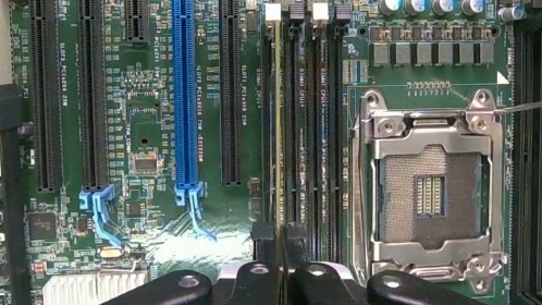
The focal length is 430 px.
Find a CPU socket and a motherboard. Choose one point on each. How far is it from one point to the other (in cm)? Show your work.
CPU socket: at (427, 182), depth ~ 20.6 cm
Motherboard: at (229, 68), depth ~ 19.6 cm
Offset in the image plane ~ 10.9 cm
Depth offset = 20.6 - 19.6 = 1.0 cm
Distance = sqrt(offset in the image plane**2 + depth offset**2) = sqrt(10.9**2 + 1.0**2) = 10.9 cm
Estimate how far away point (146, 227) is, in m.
0.198
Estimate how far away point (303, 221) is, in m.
0.202
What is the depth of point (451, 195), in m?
0.207
